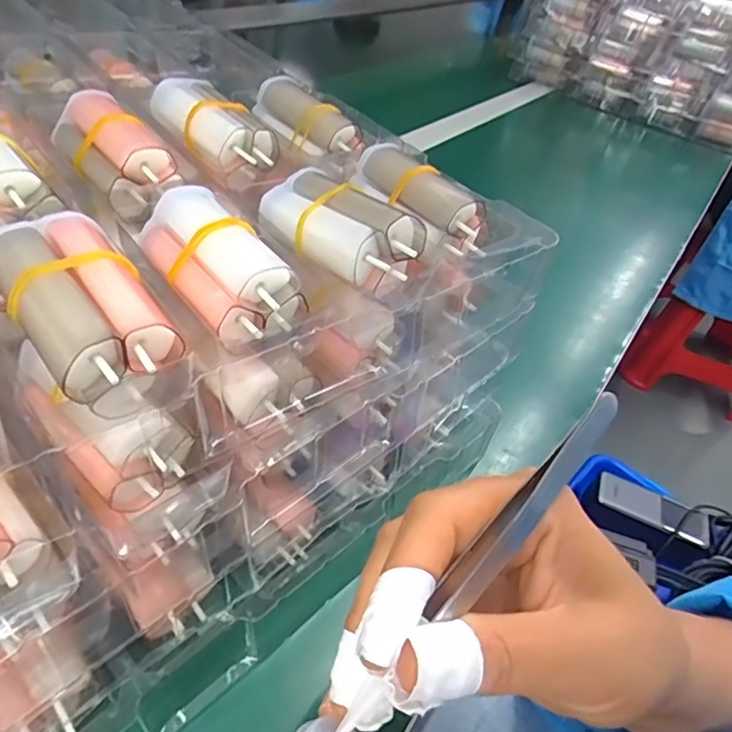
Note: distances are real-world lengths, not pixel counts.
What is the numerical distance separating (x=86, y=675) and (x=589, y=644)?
0.538ft

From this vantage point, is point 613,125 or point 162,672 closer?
point 162,672

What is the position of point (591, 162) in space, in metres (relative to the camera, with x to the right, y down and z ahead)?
(0.350, -0.317, 0.879)

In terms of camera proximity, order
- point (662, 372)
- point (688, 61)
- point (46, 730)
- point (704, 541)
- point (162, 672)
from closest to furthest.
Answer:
point (46, 730) < point (162, 672) < point (704, 541) < point (688, 61) < point (662, 372)

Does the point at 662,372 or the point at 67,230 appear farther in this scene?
the point at 662,372

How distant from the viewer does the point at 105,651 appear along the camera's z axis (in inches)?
7.84

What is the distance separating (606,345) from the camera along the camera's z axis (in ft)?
1.45

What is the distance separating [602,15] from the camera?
813 millimetres

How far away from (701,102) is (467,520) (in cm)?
94.7

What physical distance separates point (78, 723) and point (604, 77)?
1.00 m

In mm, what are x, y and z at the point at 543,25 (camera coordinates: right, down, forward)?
(259, -498, 825)

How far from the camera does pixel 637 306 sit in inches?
19.12

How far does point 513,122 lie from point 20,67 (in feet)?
2.22

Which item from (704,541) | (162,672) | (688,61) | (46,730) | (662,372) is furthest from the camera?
(662,372)

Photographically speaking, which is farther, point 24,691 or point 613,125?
point 613,125

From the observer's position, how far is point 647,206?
2.835 ft

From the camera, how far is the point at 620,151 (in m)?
0.87

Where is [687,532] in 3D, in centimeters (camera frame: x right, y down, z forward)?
(35.3, 18.3, 62.0)

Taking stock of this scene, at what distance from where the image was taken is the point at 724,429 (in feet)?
4.91

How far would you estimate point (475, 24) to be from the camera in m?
1.88

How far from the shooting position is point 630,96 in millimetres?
872

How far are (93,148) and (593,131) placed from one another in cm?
84.7

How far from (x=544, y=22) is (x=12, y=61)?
0.73 m
